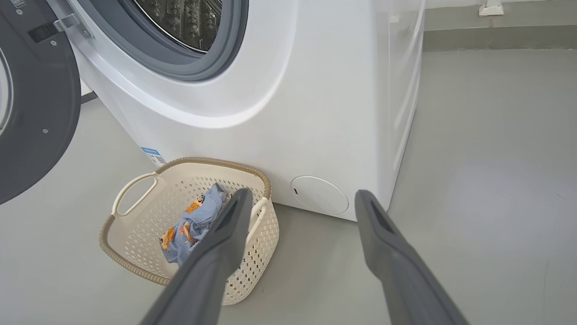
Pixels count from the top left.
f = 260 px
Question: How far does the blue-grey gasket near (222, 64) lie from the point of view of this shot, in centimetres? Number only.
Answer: 35.3

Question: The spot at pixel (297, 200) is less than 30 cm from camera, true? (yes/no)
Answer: no

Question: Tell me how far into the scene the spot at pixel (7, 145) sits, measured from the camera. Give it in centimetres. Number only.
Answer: 42.1

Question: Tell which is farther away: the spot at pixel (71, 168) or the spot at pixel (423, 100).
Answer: spot at pixel (71, 168)

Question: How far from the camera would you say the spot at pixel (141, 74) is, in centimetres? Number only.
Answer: 45.2

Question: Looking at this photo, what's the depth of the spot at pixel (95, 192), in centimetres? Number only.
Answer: 78.3

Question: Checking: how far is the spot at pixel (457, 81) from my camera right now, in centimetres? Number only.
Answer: 70.4

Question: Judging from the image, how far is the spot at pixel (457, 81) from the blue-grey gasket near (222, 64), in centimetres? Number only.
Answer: 66.3

